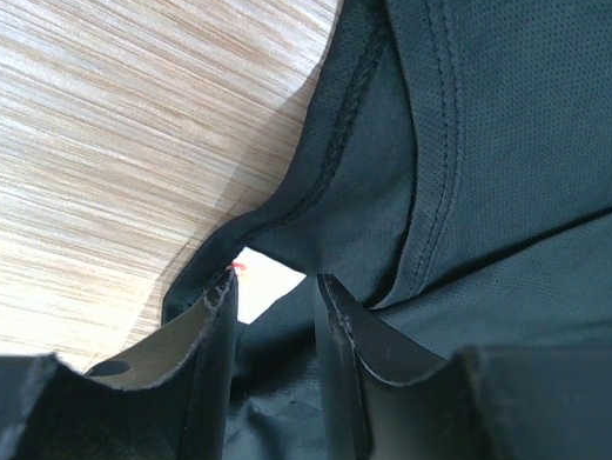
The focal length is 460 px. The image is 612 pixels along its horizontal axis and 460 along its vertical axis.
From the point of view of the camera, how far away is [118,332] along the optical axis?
15.5cm

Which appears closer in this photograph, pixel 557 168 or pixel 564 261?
pixel 557 168

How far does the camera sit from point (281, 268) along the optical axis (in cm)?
14.9

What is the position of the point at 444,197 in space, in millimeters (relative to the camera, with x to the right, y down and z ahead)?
(42, -10, 142)

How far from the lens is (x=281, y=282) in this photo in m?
0.15

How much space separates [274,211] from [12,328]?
0.308ft

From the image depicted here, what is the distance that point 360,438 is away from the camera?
70mm

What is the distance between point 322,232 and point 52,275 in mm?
82

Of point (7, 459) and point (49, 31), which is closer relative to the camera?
point (7, 459)

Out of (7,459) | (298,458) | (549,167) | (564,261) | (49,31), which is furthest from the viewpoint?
(298,458)

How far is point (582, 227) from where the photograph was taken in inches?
6.58

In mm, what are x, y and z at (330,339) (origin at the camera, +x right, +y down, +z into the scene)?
(5, 24, 103)

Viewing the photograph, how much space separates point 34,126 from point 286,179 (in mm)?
64

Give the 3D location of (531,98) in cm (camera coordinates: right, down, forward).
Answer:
(6.2, -3.7, 12.9)

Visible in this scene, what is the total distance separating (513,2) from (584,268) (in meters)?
0.12

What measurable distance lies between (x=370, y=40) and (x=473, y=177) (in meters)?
0.06

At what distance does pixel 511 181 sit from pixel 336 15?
0.259 feet

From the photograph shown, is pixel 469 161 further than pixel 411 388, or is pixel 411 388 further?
pixel 469 161

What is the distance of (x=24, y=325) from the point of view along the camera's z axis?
0.474 ft

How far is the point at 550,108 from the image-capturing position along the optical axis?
0.435 ft

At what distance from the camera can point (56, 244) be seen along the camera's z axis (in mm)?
128

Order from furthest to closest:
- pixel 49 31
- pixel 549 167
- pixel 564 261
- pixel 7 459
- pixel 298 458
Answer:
pixel 298 458 → pixel 564 261 → pixel 549 167 → pixel 49 31 → pixel 7 459

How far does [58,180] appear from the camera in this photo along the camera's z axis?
0.379 feet
